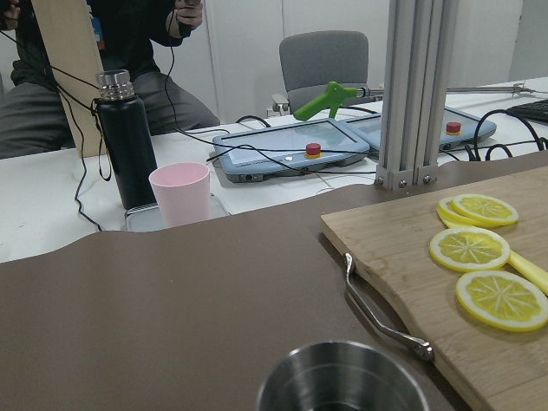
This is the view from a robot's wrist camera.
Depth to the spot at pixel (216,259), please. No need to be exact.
37 cm.
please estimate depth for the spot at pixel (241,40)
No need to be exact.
219 cm.
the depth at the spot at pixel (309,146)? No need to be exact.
78 cm.
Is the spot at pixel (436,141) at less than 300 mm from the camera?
No.
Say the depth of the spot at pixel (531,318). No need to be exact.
26 cm.
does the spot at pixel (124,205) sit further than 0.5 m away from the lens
Yes.
